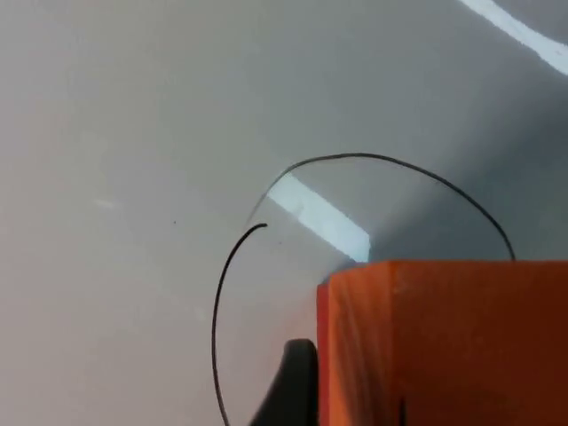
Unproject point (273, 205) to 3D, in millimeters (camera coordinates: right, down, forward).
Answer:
(-5, -7, 206)

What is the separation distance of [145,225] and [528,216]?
150mm

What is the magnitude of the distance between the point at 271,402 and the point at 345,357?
52 millimetres

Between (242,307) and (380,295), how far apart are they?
3.79 inches

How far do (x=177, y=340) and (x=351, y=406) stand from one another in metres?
0.091

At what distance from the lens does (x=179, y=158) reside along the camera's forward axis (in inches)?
8.08

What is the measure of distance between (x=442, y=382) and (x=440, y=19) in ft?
0.570

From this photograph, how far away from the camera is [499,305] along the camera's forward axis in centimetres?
10.4

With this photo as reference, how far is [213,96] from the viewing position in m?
0.210

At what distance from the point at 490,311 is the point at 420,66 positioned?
0.475ft

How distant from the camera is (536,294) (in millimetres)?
105

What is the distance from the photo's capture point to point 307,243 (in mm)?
206

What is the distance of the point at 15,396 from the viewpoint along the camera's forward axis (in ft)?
0.618

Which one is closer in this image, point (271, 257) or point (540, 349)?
point (540, 349)

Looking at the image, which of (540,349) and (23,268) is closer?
(540,349)

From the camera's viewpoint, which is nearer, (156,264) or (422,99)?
(156,264)

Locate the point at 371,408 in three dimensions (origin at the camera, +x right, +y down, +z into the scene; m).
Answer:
(0.017, 0.037, 0.108)

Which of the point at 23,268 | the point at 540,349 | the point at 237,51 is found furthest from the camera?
the point at 237,51

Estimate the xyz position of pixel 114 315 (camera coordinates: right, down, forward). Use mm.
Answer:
(-62, 33, 195)

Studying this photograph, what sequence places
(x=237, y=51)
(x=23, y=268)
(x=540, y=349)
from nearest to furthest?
(x=540, y=349)
(x=23, y=268)
(x=237, y=51)

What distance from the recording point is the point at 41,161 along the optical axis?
0.200 m

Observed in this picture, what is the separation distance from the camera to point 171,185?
0.668 feet

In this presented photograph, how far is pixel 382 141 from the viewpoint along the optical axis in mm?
216
